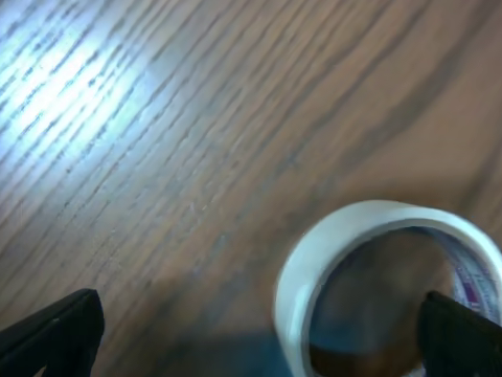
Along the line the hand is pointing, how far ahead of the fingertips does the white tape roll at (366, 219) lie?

About 2.9 cm.

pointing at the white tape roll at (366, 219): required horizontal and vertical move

Right by 3.9 cm, then up by 1.2 cm.

